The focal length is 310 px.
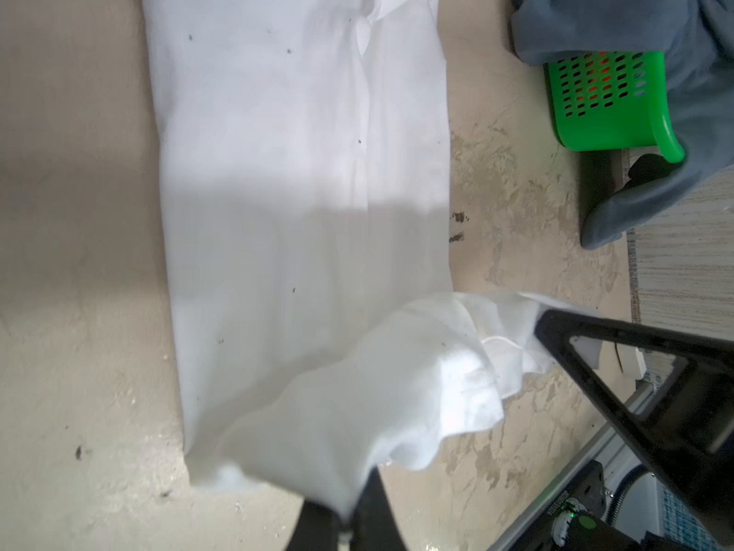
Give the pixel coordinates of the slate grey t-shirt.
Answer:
(720, 95)

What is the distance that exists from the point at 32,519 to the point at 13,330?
0.083 metres

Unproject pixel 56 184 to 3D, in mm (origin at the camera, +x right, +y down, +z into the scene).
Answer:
(-145, -40, 131)

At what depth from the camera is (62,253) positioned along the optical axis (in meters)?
0.134

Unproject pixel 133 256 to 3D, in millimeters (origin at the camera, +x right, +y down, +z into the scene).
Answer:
(-120, -9, 149)

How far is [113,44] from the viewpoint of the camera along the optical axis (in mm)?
140

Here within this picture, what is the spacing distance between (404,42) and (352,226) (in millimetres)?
132

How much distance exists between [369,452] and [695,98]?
0.442 meters

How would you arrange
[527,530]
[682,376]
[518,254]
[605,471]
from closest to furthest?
[682,376] → [518,254] → [527,530] → [605,471]

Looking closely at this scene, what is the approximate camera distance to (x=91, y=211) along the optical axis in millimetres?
139

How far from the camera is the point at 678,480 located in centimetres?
14.0

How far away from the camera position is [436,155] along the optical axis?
244 mm

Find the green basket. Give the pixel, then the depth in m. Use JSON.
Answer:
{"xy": [606, 104], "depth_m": 0.311}

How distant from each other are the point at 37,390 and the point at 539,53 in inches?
17.02

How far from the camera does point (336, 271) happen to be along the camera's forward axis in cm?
20.7

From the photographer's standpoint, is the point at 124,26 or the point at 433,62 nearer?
the point at 124,26

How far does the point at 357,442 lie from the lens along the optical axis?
0.256 feet

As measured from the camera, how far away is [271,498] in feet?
0.641

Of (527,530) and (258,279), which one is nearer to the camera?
(258,279)
